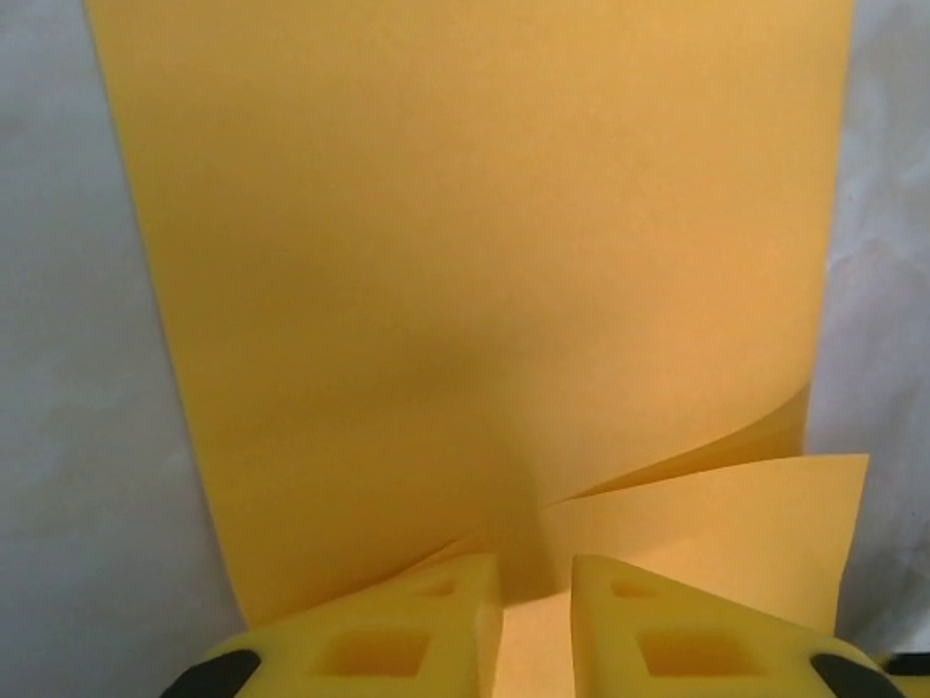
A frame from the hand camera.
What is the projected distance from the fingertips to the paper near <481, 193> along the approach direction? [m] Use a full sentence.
Measured along the approach axis, the fingertips are short of the paper near <481, 193> by 0.009 m.

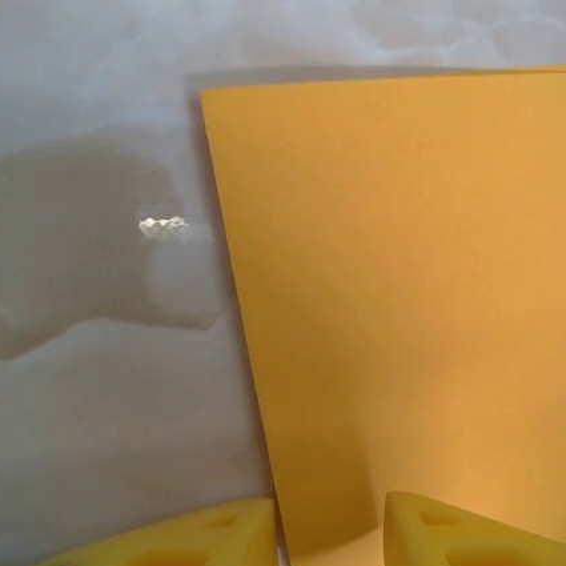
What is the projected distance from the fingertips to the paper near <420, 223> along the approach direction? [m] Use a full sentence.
Measured along the approach axis, the fingertips are short of the paper near <420, 223> by 0.024 m.

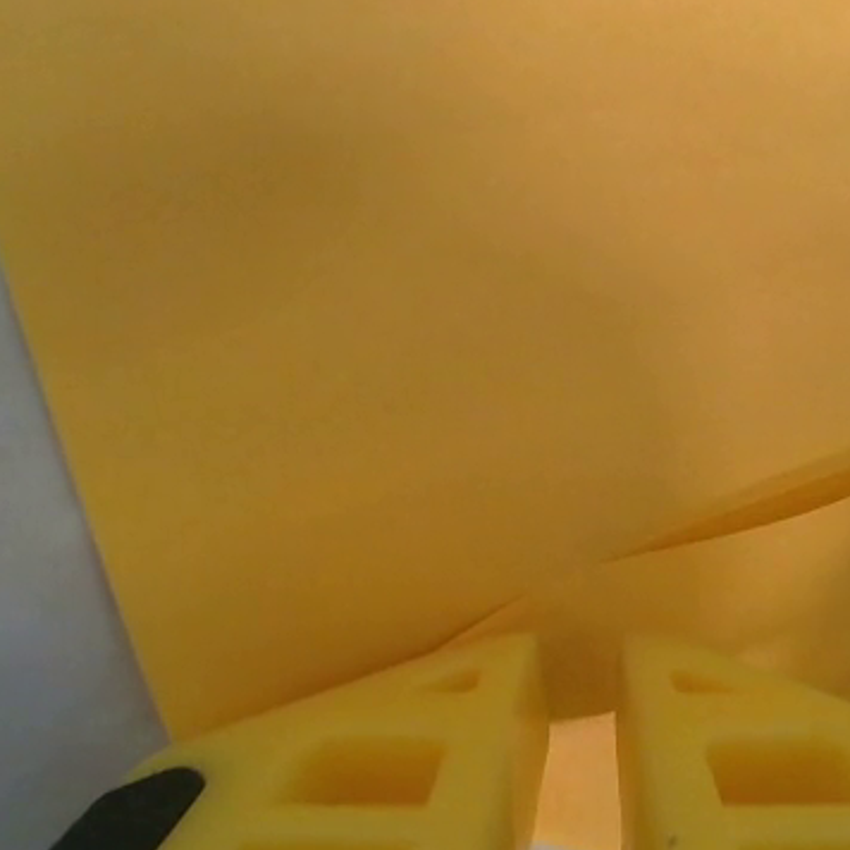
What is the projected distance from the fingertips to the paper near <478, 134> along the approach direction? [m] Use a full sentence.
Measured along the approach axis, the fingertips are short of the paper near <478, 134> by 0.006 m.

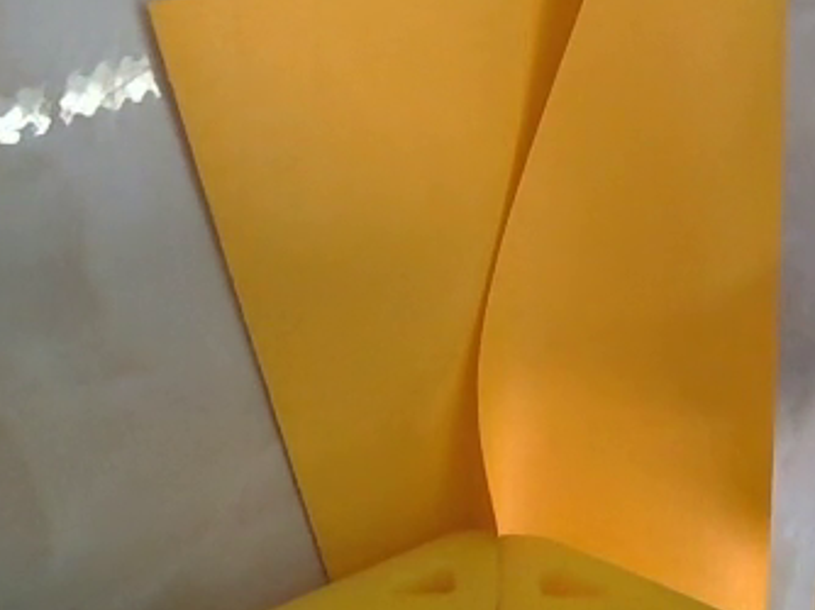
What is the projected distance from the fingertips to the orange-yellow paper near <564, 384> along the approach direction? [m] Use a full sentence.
Measured along the approach axis, the fingertips are short of the orange-yellow paper near <564, 384> by 0.015 m.

